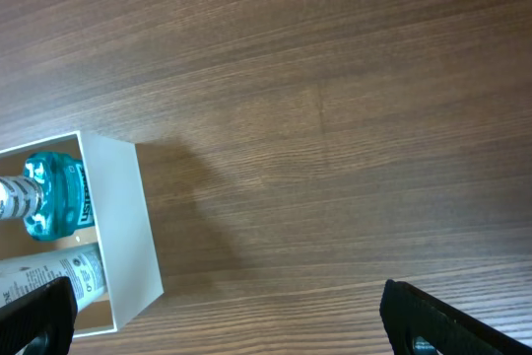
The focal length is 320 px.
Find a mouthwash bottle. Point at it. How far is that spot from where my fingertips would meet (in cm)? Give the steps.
Where the fingertips would meet: pixel (235, 293), depth ≈ 9.5 cm
Mouthwash bottle: pixel (43, 196), depth ≈ 25.5 cm
Ahead = object depth − fingertip depth = 25.5 − 9.5 = 16.0 cm
Right of the fingertips ≈ -15.5 cm
Down from the fingertips ≈ -1.8 cm
Distance = √(ahead² + right² + down²) = √(16.0² + (-15.5)² + (-1.8)²) = 22.3 cm
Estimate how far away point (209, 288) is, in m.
0.373
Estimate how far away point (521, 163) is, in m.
0.318
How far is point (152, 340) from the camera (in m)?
0.384
